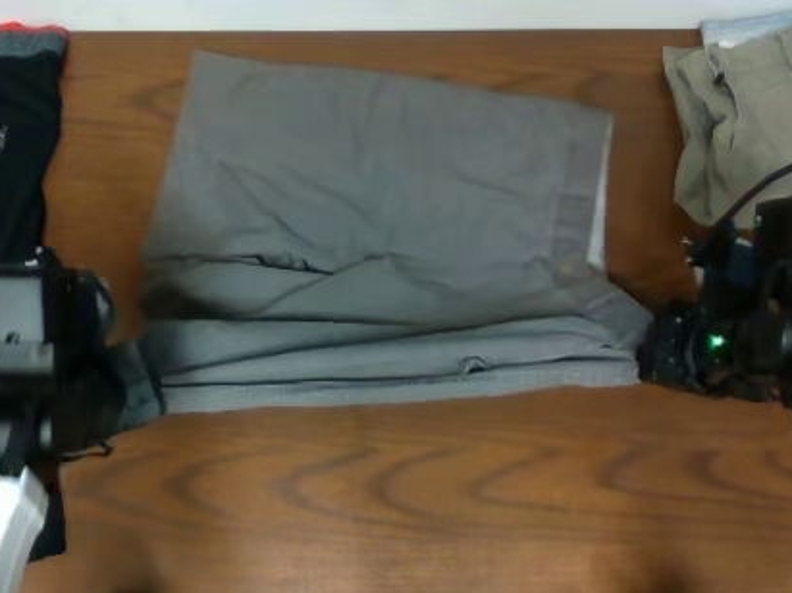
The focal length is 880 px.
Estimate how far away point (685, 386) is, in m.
0.685
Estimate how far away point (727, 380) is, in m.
0.651
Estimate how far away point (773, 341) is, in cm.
53.3
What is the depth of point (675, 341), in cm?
68.2
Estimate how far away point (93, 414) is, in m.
0.629
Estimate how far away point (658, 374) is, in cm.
67.8
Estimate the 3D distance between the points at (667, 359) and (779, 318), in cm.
15.5
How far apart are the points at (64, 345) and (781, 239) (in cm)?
48.8
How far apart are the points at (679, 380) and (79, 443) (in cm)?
46.8
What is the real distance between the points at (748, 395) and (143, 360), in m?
0.475
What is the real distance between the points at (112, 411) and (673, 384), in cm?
43.3
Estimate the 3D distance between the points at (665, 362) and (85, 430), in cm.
43.9
